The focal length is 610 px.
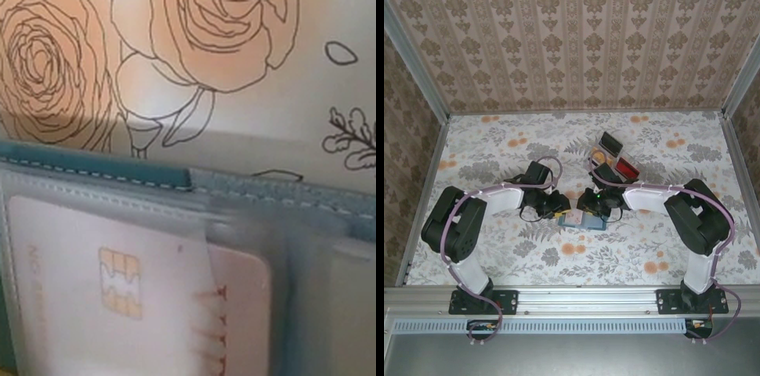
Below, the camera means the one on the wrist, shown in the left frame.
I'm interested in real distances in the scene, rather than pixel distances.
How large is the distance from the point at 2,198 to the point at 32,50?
0.029m

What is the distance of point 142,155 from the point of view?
4.18 inches

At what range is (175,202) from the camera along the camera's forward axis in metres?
0.091

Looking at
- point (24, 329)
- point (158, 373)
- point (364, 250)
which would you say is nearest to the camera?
point (364, 250)

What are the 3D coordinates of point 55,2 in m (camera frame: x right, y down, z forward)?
(-0.023, -0.033, 0.110)

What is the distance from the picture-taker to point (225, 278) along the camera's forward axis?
0.084 m

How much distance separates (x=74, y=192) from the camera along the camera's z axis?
103mm

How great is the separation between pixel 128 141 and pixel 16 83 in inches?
1.19

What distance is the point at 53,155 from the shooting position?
119mm

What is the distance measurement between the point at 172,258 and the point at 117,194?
0.015 m

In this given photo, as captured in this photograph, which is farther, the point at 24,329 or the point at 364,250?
the point at 24,329

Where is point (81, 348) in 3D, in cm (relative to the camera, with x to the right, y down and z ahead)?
(-2.0, 3.0, 11.2)

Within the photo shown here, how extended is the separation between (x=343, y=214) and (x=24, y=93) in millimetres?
69

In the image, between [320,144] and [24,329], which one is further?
[24,329]

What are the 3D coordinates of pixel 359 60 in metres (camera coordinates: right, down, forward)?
(0.022, -0.016, 0.079)

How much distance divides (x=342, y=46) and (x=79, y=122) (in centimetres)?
5.3

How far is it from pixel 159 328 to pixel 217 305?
0.046 feet

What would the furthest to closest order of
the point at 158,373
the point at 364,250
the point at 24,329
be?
the point at 24,329 > the point at 158,373 > the point at 364,250

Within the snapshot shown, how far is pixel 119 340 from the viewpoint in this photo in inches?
4.08

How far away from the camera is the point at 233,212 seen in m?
0.087

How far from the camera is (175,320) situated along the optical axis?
0.303ft

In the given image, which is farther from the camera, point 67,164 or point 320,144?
point 67,164

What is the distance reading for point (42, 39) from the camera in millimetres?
114
